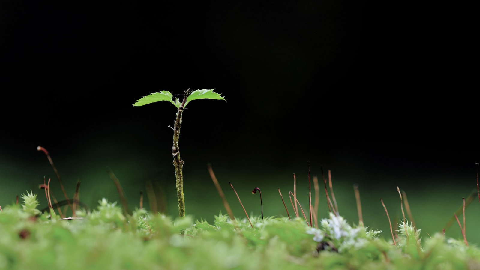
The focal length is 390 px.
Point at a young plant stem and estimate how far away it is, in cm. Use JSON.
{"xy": [177, 157], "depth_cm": 15.8}
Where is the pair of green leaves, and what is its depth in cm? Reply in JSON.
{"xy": [177, 102], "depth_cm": 16.2}
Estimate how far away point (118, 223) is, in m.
0.14
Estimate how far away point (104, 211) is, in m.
0.14
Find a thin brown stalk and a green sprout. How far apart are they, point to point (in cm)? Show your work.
Thin brown stalk: at (57, 175), depth ≈ 15.0 cm
Green sprout: at (176, 128), depth ≈ 15.7 cm
Offset across the image ≈ 4.8 cm
Depth offset = 15.7 − 15.0 = 0.7 cm
Straight-line distance = √(offset across the image² + depth offset²) = √(4.8² + 0.7²) = 4.9 cm
